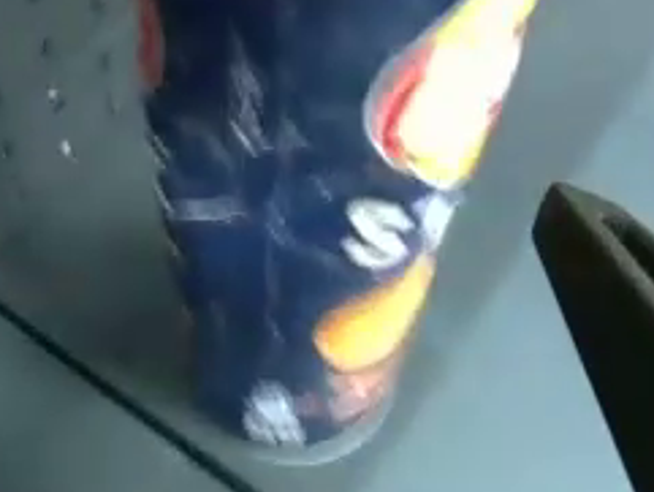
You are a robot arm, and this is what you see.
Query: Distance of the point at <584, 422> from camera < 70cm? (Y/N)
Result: Y
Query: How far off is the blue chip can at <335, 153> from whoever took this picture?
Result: 15.2cm
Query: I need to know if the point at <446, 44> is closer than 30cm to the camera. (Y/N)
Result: Y
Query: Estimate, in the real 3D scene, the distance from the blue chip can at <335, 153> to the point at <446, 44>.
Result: 2.7cm
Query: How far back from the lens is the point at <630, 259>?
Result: 11.5cm
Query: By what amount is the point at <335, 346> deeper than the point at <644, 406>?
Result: 10.5cm
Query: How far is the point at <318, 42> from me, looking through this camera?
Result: 13.0cm
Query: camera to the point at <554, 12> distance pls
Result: 40.0cm
